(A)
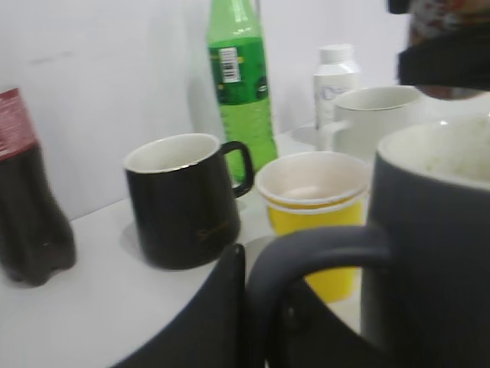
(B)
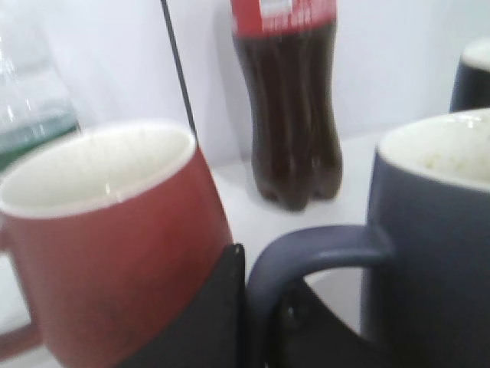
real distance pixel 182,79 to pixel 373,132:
0.18 m
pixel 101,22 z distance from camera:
0.27 m
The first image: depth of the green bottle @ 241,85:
0.39 m
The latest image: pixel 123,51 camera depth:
0.28 m
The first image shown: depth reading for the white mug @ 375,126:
0.34 m
